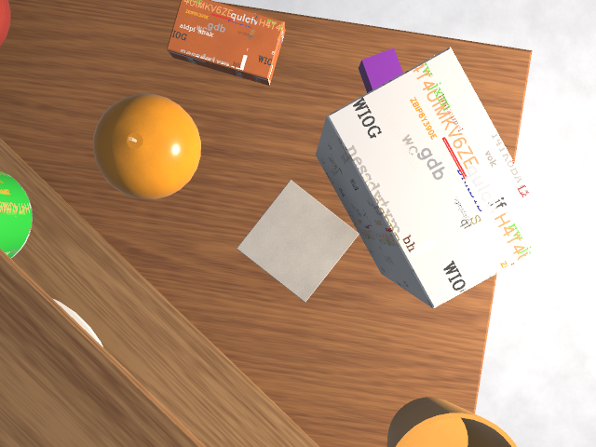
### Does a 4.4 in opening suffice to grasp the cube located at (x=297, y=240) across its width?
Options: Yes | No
Yes

